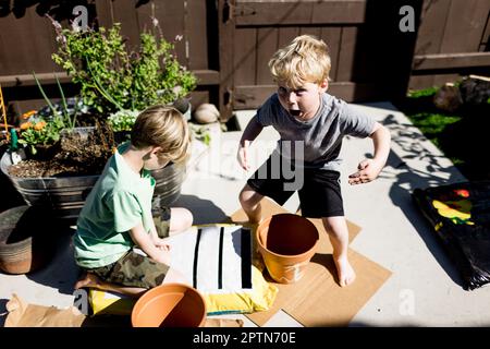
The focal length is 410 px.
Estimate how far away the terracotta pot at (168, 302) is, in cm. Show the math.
Opposite edges: (132, 307), (206, 306)
Actual size ≈ 37.7 cm
Apparent size = √((206 - 132)² + (307 - 306)²) = 74 px
Distance = focal length · actual size / apparent size = 410 · 37.7 / 74 = 208.9 cm
